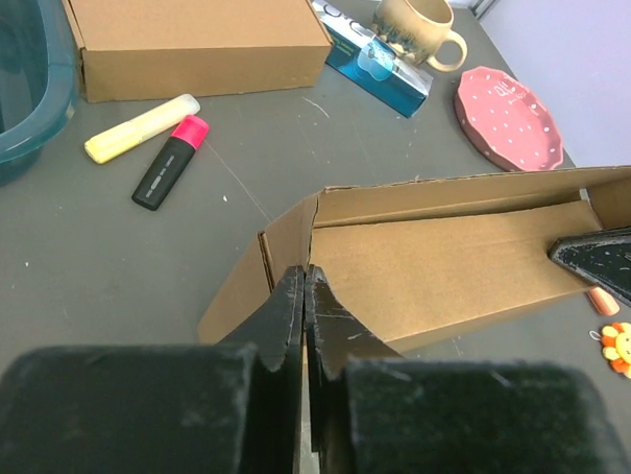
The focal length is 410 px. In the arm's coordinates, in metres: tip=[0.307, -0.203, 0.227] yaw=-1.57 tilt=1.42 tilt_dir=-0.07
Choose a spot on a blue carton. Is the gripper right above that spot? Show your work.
Blue carton: pixel (358, 55)
Going straight down, the gripper lands at: (207, 375)
Offset right in the image ≈ 0.137 m
Offset up in the image ≈ 0.392 m
Image right, in the arm's axes = (cos(yaw), sin(yaw)) = (cos(-1.57), sin(-1.57)) = (0.001, -1.000)
Image up, in the arm's axes = (-sin(yaw), cos(yaw)) = (1.000, 0.001)
Move = offset right * image right + offset up * image up = 0.137 * (0.001, -1.000) + 0.392 * (1.000, 0.001) = (0.392, -0.137) m
Goal = tip + move = (0.307, -0.203) + (0.392, -0.137) = (0.699, -0.340) m
Length of the move = sqrt(0.392^2 + (-0.137)^2) = 0.415 m
Lined up (within 0.02 m)? 0.415 >= 0.02, so no
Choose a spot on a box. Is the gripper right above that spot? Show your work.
Box: pixel (159, 34)
Going straight down, the gripper lands at: (207, 375)
Offset right in the image ≈ -0.091 m
Offset up in the image ≈ 0.277 m
Image right, in the arm's axes = (cos(yaw), sin(yaw)) = (cos(-1.57), sin(-1.57)) = (0.001, -1.000)
Image up, in the arm's axes = (-sin(yaw), cos(yaw)) = (1.000, 0.001)
Move = offset right * image right + offset up * image up = -0.091 * (0.001, -1.000) + 0.277 * (1.000, 0.001) = (0.277, 0.091) m
Goal = tip + move = (0.307, -0.203) + (0.277, 0.091) = (0.584, -0.112) m
Length of the move = sqrt(0.277^2 + 0.091^2) = 0.292 m
Lined up (within 0.02 m)? 0.292 >= 0.02, so no
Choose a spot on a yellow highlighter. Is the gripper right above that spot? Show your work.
Yellow highlighter: pixel (113, 142)
Going straight down, the gripper lands at: (207, 375)
Offset right in the image ≈ -0.109 m
Offset up in the image ≈ 0.183 m
Image right, in the arm's axes = (cos(yaw), sin(yaw)) = (cos(-1.57), sin(-1.57)) = (0.001, -1.000)
Image up, in the arm's axes = (-sin(yaw), cos(yaw)) = (1.000, 0.001)
Move = offset right * image right + offset up * image up = -0.109 * (0.001, -1.000) + 0.183 * (1.000, 0.001) = (0.183, 0.109) m
Goal = tip + move = (0.307, -0.203) + (0.183, 0.109) = (0.490, -0.094) m
Length of the move = sqrt(0.183^2 + 0.109^2) = 0.213 m
Lined up (within 0.02 m)? 0.213 >= 0.02, so no
